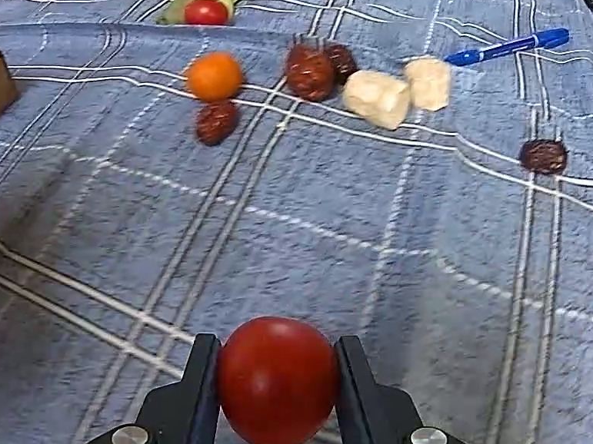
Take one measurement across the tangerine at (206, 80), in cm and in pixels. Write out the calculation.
Real span ~ 3.3 cm
Edge pixels: (188, 89), (239, 67)
Apparent span = sqrt((239 - 188)**2 + (89 - 67)**2) = 56 px
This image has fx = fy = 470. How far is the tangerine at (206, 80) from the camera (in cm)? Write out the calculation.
Distance from the camera = focal length * real span / apparent span = 470 * 3.3 / 56 = 27.7 cm
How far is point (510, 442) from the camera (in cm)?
14.5
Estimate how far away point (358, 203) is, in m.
0.223
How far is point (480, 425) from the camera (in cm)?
15.2
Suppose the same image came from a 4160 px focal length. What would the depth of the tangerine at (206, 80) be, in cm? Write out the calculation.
Distance from the camera = focal length * real span / apparent span = 4160 * 3.3 / 56 = 245.1 cm
